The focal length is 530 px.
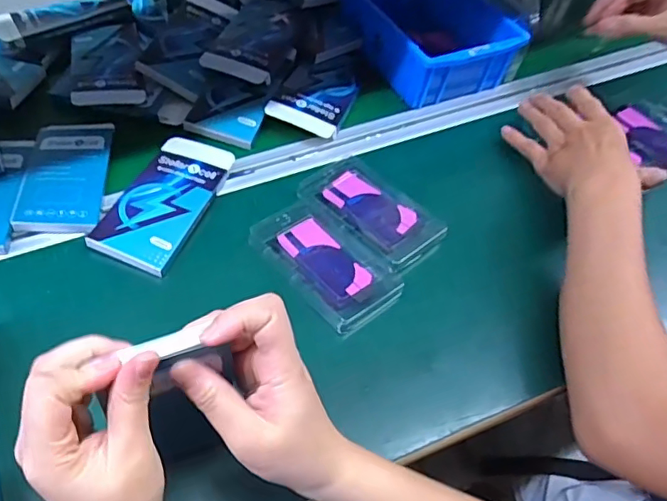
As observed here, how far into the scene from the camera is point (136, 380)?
24.3 centimetres

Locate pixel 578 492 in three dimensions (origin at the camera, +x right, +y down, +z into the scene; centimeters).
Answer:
(26.6, 27.1, 61.4)

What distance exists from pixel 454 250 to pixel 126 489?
36.5cm

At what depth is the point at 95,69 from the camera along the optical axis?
577 millimetres

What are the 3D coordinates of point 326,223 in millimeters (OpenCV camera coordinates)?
(-12, -24, 515)

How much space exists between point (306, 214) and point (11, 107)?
347 mm

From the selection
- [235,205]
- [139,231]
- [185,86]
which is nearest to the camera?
[139,231]

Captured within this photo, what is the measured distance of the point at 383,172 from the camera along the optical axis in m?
0.57

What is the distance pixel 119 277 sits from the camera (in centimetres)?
45.0

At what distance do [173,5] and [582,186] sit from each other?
0.51 m

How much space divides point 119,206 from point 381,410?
295 millimetres

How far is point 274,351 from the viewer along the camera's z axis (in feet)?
0.91

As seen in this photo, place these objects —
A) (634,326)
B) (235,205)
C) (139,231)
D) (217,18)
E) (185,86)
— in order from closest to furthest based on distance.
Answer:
(634,326) < (139,231) < (235,205) < (185,86) < (217,18)

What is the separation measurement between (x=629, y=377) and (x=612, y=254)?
10.1 cm

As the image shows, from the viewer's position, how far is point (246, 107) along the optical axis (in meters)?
0.59

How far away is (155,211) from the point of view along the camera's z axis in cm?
47.9

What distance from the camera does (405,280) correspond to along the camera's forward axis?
1.606 feet

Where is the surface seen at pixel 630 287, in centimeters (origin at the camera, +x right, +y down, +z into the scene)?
(21.2, 3.2, 43.7)

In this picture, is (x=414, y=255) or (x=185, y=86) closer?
(x=414, y=255)

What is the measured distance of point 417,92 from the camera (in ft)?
2.11

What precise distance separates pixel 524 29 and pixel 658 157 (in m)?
0.20

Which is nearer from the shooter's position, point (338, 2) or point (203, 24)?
point (203, 24)

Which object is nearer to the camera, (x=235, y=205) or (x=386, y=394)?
(x=386, y=394)
